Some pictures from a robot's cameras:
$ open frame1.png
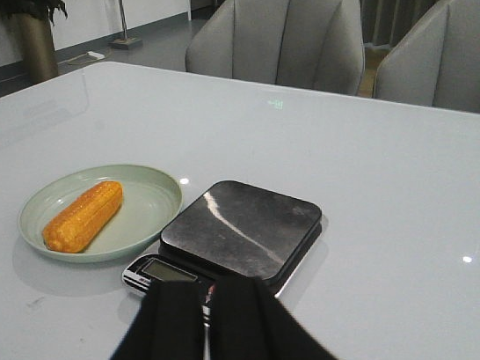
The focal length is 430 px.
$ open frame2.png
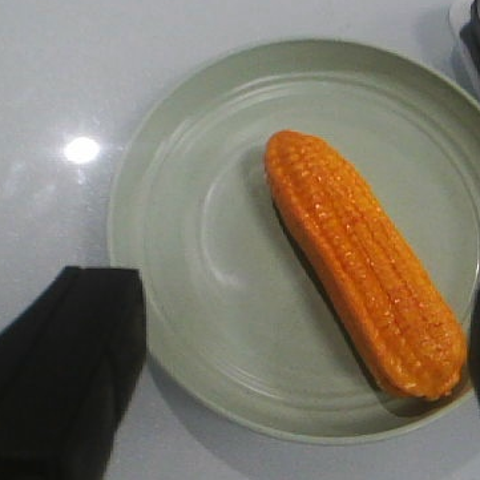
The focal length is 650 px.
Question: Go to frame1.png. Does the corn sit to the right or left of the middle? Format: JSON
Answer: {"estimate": "left"}

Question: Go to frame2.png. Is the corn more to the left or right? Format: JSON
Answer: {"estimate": "right"}

